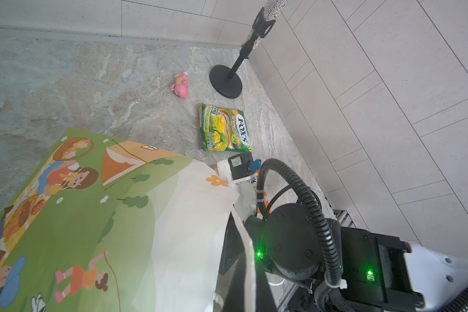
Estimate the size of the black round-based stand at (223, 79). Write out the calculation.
Physical span ≈ 11.8 cm
Edges: (212, 68), (239, 95)
Span in the image = √((239 − 212)² + (95 − 68)²) = 38 px
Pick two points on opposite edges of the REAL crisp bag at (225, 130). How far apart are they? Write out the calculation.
Physical span ≈ 11.6 cm
Edges: (225, 108), (225, 150)
Span in the image = 150 − 108 = 42 px
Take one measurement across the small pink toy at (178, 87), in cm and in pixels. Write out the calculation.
Physical span ≈ 5.5 cm
Edges: (178, 96), (179, 74)
Span in the image = √((179 − 178)² + (96 − 74)²) = 22 px
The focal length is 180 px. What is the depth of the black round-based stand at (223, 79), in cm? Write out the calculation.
Depth = focal length × physical span / span in the image = 180 × 11.8 / 38 = 55.9 cm
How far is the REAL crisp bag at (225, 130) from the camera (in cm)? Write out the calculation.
Depth = focal length × physical span / span in the image = 180 × 11.6 / 42 = 49.7 cm
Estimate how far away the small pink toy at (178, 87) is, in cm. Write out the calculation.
Depth = focal length × physical span / span in the image = 180 × 5.5 / 22 = 45.0 cm
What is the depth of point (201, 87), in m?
0.557
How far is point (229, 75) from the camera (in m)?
0.605
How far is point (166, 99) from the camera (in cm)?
47.6
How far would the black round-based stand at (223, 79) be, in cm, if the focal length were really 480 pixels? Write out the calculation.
Depth = focal length × physical span / span in the image = 480 × 11.8 / 38 = 149.1 cm
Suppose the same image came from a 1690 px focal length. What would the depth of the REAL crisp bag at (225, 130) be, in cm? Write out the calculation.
Depth = focal length × physical span / span in the image = 1690 × 11.6 / 42 = 466.8 cm
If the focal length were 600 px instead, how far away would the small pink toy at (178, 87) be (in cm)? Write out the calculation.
Depth = focal length × physical span / span in the image = 600 × 5.5 / 22 = 150.0 cm
